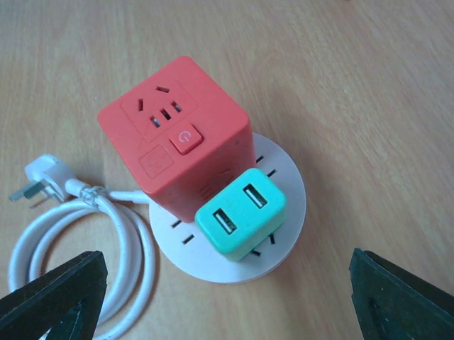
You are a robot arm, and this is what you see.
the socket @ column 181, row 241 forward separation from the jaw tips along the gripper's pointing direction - 0.063 meters
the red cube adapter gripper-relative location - 0.021 meters to the left, 0.031 meters up, 0.050 meters forward
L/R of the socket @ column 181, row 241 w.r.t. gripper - left
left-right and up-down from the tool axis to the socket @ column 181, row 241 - 0.027 meters to the left, 0.043 meters down
